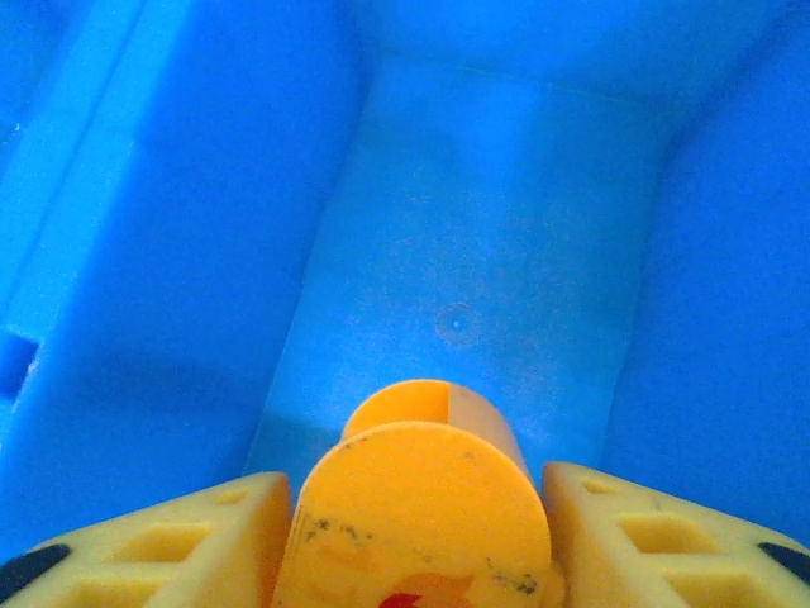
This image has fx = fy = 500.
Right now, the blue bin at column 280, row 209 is 104 millimeters from the gripper tips.
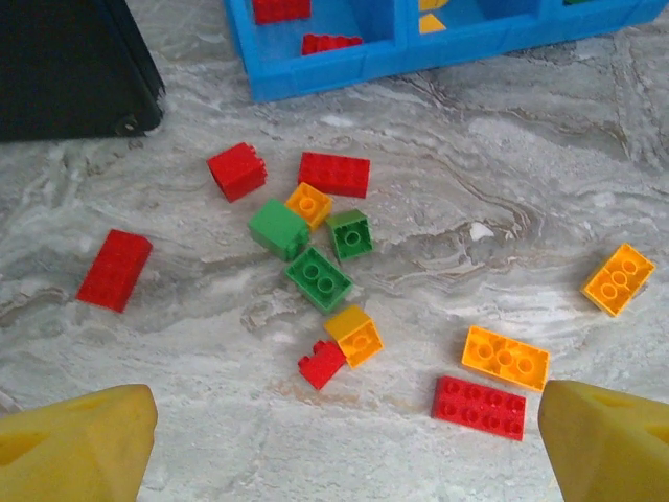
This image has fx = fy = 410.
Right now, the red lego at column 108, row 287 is 298 millimeters from the gripper tips.
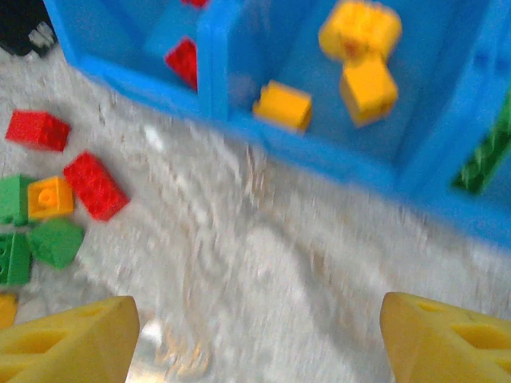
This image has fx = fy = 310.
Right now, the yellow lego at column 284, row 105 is 194 millimeters from the gripper tips.
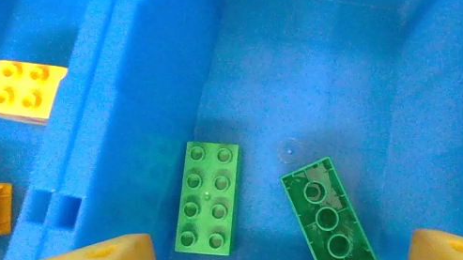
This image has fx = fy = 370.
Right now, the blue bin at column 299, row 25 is 189 millimeters from the gripper tips.
